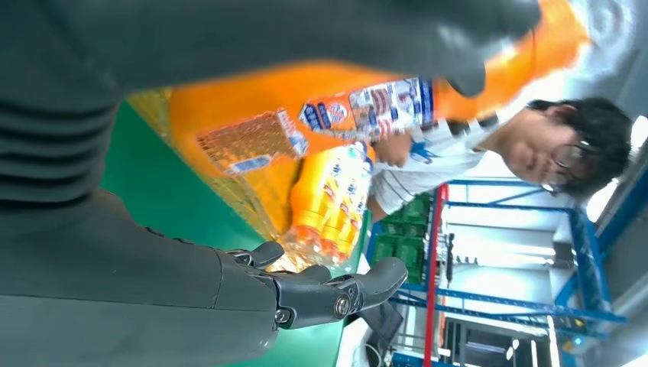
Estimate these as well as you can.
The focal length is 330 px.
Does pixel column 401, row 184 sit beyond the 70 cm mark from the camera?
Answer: yes
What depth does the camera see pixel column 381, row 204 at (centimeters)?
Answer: That's 103.7 cm.
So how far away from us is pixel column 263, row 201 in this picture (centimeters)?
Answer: Depth: 47.3 cm.
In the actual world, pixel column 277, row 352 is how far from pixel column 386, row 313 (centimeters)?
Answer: Estimated: 50.8 cm.
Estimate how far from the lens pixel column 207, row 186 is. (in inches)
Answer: I'd say 15.5 in.
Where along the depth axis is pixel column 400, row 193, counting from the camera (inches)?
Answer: It's about 40.7 in away.
